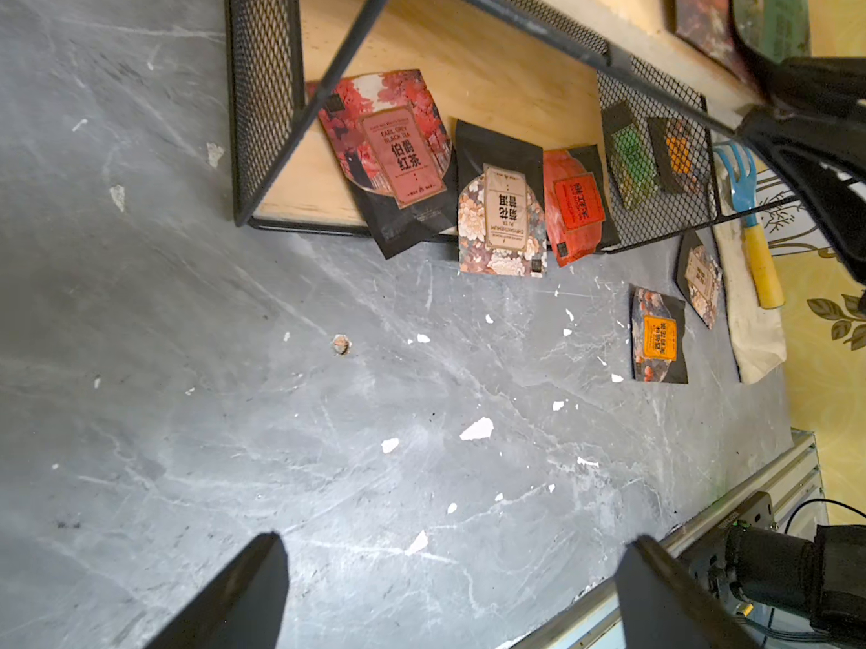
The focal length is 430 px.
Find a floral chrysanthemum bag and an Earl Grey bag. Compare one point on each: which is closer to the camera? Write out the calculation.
Floral chrysanthemum bag: at (503, 220), depth ≈ 28.2 cm
Earl Grey bag: at (394, 153), depth ≈ 23.8 cm
Depths: 23.8 < 28.2
Answer: Earl Grey bag
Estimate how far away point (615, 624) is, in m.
0.326
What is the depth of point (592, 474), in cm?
33.7
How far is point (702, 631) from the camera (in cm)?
6.7
